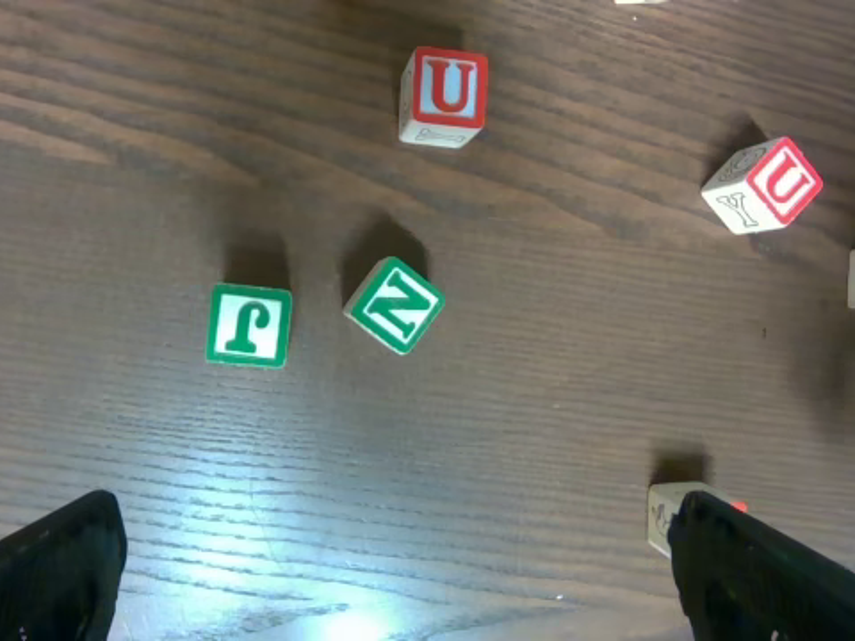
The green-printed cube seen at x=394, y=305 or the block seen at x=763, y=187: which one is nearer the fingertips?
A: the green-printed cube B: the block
A
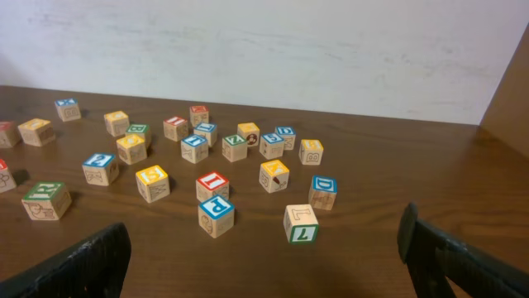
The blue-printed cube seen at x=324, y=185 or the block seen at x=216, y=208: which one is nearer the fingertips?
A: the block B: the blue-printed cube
A
